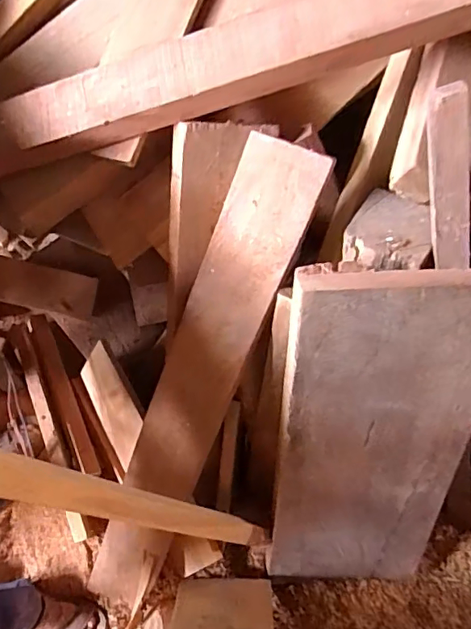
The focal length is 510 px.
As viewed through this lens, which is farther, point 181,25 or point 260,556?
point 260,556

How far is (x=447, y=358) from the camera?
2.706 feet

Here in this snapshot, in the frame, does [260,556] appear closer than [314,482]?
No

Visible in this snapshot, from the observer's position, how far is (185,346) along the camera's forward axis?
94.2 cm

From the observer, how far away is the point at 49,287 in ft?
3.952

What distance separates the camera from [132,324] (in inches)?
50.58

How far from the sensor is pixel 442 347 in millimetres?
815

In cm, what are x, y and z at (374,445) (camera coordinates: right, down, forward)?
(23.6, 24.5, 89.8)

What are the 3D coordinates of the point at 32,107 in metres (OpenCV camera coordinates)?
(-0.340, -0.320, 0.863)

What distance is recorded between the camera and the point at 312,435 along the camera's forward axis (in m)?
0.872

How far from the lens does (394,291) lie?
77.0 centimetres

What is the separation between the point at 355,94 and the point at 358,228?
296 mm

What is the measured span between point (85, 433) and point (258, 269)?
2.160 ft

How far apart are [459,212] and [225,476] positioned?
27.64 inches

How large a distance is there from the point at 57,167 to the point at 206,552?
821mm

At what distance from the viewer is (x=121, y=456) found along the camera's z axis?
3.805 ft

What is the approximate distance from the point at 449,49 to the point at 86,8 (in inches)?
24.25

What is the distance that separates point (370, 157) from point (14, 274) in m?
0.799

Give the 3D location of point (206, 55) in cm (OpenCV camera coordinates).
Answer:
(-5.4, -37.3, 84.2)

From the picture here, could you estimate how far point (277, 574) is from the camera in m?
1.081
